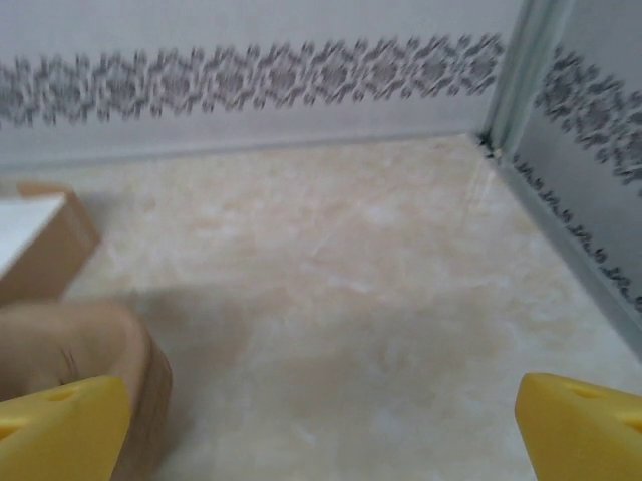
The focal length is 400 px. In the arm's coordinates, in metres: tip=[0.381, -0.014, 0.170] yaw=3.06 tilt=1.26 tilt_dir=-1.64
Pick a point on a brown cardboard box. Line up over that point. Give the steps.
Brown cardboard box: pixel (47, 256)
Where the gripper would land: below the picture
Offset right in the picture ≈ -0.213 m
Offset up in the picture ≈ 0.170 m
Picture right, in the arm's axes = (cos(yaw), sin(yaw)) = (cos(3.06), sin(3.06)) = (-0.997, 0.082)
Picture up, in the arm's axes = (-sin(yaw), cos(yaw)) = (-0.082, -0.997)
Move = offset right × picture right + offset up × picture up = -0.213 × (-0.997, 0.082) + 0.170 × (-0.082, -0.997) = (0.198, -0.187) m
New position = tip + move = (0.381, -0.014) + (0.198, -0.187) = (0.579, -0.201) m
Distance to move = √(0.198² + (-0.187)²) = 0.272 m
Lined up to begin with (within 0.02 m)? 0.272 ≥ 0.02, so no
